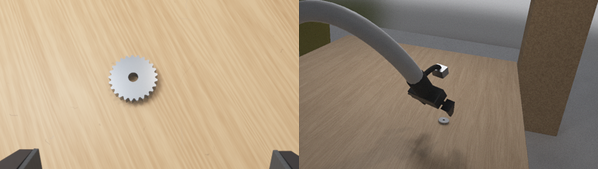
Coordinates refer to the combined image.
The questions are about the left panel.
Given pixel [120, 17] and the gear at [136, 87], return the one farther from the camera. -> Pixel [120, 17]
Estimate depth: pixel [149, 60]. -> 0.206 m
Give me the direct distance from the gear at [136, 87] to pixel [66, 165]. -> 0.074 m
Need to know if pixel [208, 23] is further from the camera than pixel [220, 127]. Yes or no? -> Yes
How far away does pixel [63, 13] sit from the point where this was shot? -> 0.221 m
